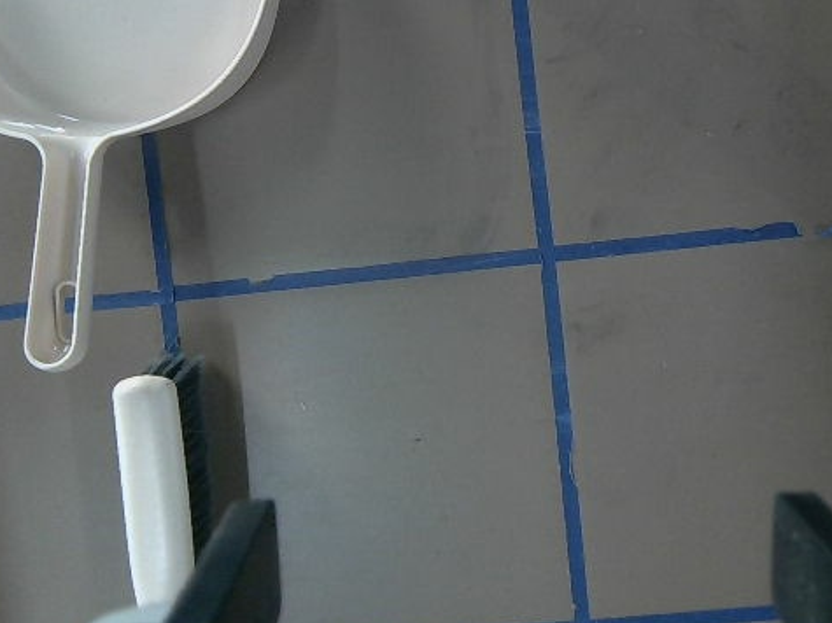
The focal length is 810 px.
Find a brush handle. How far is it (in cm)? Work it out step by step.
Pixel: (148, 413)
Edge pixels: (143, 377), (166, 600)
Size in the image = √((166 − 143)² + (600 − 377)²) = 224 px
True size ≈ 13.2 cm
Distance = focal length × true size / size in the image = 810 × 13.2 / 224 = 47.7 cm
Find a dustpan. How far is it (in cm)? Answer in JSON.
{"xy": [81, 18], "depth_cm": 51.6}
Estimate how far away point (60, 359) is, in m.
0.44
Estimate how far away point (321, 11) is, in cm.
50.8
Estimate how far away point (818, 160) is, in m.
0.49
